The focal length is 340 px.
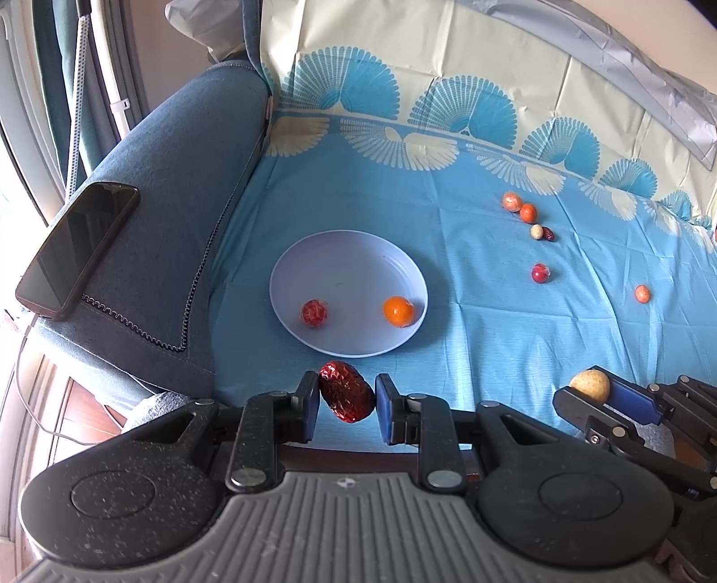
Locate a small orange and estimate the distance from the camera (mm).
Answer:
[398,311], 397 mm

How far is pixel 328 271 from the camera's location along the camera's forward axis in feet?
1.48

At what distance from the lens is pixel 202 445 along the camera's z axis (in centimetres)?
7.3

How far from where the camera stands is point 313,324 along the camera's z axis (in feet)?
1.27

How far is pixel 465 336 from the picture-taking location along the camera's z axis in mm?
414

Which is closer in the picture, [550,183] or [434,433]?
[434,433]

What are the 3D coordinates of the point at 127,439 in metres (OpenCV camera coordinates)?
(-0.055, 0.035, 0.064)

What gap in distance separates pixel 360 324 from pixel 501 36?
2.327 ft

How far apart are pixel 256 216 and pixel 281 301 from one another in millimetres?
189

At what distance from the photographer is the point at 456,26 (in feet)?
1.68

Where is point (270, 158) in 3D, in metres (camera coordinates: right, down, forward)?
(-0.158, -0.281, 0.612)

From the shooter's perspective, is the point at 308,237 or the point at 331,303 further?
the point at 308,237

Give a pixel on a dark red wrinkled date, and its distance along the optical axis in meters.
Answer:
(346, 391), 0.133 meters

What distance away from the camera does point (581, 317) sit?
1.483 feet

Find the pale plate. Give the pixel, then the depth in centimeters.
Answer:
[350,256], 46.7 centimeters

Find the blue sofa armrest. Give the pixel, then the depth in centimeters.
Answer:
(179, 180), 35.3 centimeters

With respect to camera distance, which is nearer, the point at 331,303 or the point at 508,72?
the point at 331,303

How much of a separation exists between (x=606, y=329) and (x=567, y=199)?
0.36 metres

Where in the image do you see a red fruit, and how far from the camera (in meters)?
[314,313], 0.385 meters

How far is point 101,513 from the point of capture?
3.9 centimetres

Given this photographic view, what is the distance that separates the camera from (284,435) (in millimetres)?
100

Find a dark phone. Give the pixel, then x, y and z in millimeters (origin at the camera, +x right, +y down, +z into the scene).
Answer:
(76, 249), at (-253, -47, 231)

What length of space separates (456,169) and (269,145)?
1.317ft
